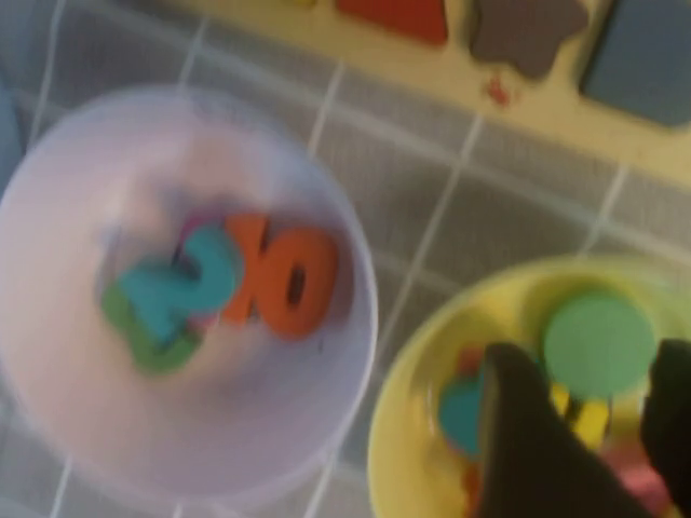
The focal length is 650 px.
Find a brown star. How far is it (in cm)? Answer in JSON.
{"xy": [527, 32], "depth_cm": 19.6}
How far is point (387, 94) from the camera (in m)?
0.21
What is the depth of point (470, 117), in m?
0.21
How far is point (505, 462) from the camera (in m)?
0.08
